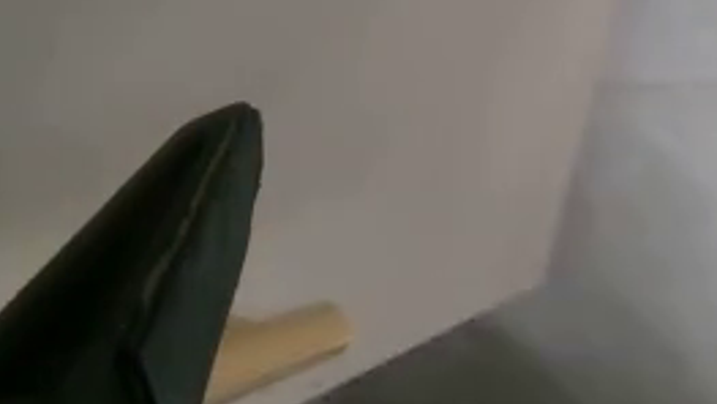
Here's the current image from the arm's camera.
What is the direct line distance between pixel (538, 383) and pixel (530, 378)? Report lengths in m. 0.008 metres
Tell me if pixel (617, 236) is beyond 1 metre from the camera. No
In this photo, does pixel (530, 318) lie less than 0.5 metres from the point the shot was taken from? No
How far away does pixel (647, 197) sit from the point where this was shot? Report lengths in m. 0.682 metres
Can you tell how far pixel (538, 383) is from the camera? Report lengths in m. 0.726 metres
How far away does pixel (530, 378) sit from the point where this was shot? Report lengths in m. 0.728 metres
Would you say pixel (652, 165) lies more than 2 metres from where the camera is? No
